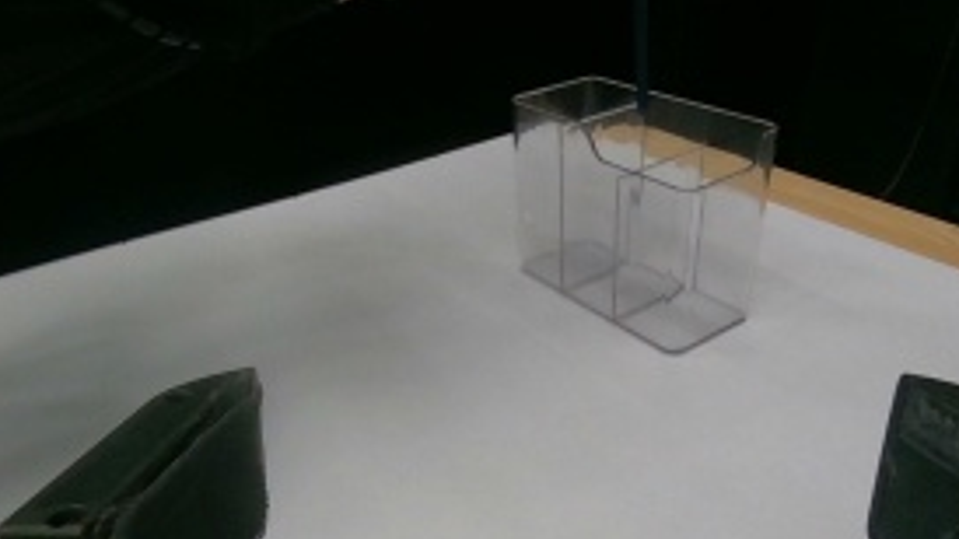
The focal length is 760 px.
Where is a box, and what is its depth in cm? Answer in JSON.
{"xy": [645, 211], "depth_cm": 34.7}
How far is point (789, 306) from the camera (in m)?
0.403
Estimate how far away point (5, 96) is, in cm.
25.6
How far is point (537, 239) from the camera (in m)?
0.428
